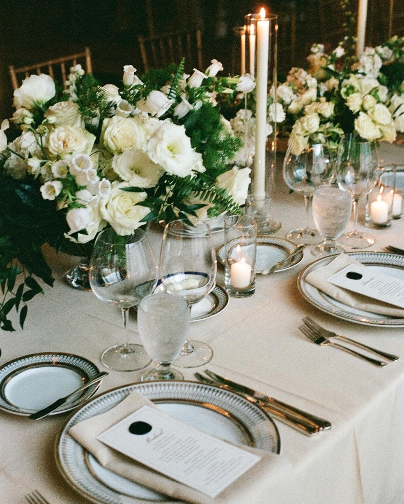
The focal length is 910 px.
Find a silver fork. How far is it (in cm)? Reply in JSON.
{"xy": [348, 340], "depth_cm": 142.0}
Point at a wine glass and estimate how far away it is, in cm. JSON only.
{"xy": [189, 276], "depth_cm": 140.8}
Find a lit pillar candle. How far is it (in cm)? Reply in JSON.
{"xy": [261, 102], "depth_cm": 182.1}
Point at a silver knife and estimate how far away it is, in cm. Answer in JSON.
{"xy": [272, 401], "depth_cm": 127.0}
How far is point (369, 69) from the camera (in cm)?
223.3
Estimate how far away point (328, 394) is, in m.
1.291
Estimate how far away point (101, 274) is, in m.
1.363
